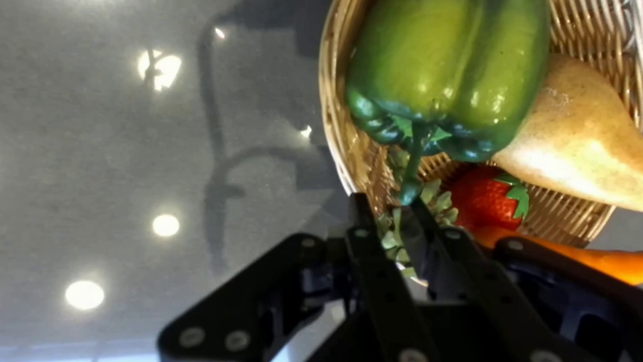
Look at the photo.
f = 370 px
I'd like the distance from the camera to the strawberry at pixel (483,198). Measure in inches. around 8.8in
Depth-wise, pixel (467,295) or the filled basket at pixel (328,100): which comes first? pixel (467,295)
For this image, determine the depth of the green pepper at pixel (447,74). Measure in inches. around 5.5in
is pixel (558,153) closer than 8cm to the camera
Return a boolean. false
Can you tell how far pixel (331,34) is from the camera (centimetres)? around 15.3cm
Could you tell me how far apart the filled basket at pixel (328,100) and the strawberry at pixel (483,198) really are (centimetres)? around 12.3cm
